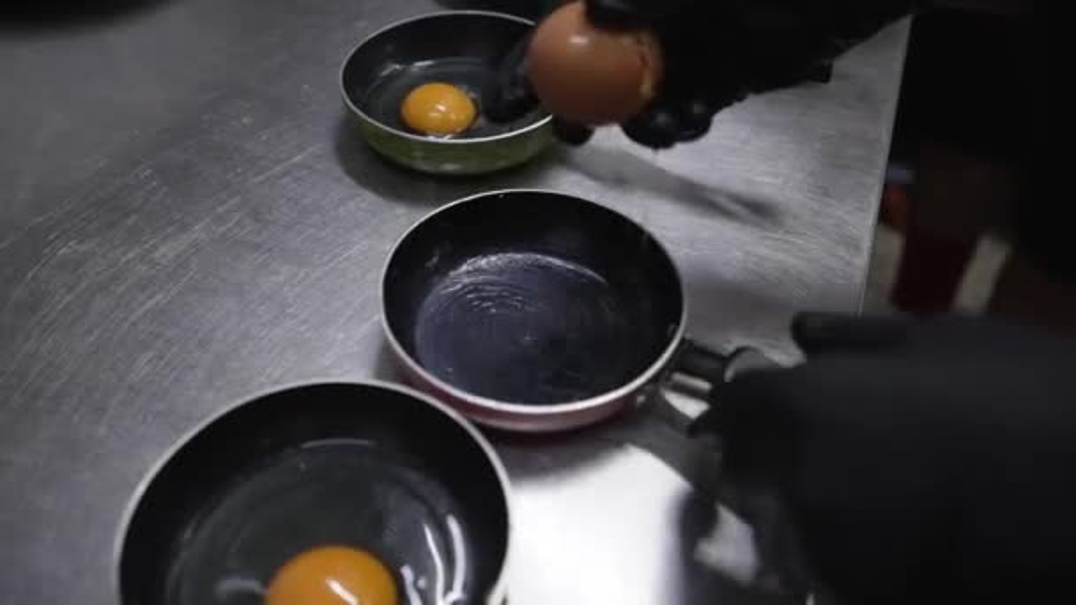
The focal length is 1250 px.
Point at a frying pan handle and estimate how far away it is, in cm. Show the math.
Position in the image: (719, 363)
Edge pixels: (673, 363), (777, 365)
Apparent size = sqrt((777 - 673)^2 + (365 - 363)^2) = 104 px
Physical size ≈ 4.5 cm
Depth = focal length * physical size / apparent size = 1250 * 4.5 / 104 = 54.1 cm
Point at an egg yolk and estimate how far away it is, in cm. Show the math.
Position in the image: (438, 110)
Edge pixels: (402, 108), (475, 112)
Apparent size = sqrt((475 - 402)^2 + (112 - 108)^2) = 73 px
Physical size ≈ 3.8 cm
Depth = focal length * physical size / apparent size = 1250 * 3.8 / 73 = 65.1 cm
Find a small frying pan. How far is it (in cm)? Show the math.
Position in the image: (538, 312)
Edge pixels: (383, 283), (754, 354)
Apparent size = sqrt((754 - 383)^2 + (354 - 283)^2) = 378 px
Physical size ≈ 17.5 cm
Depth = focal length * physical size / apparent size = 1250 * 17.5 / 378 = 57.9 cm
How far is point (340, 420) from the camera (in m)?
0.527
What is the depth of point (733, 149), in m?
0.690
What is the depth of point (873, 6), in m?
0.551
